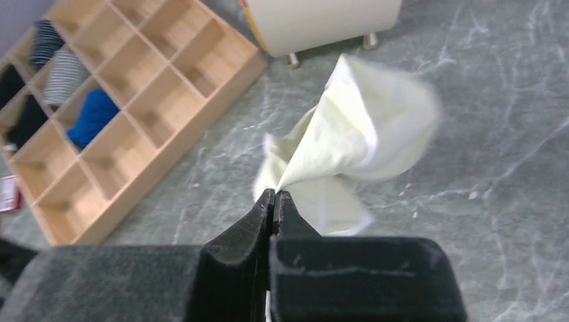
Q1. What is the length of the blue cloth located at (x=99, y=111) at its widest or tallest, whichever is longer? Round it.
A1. roughly 9 cm

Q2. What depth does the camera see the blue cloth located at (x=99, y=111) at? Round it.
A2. roughly 50 cm

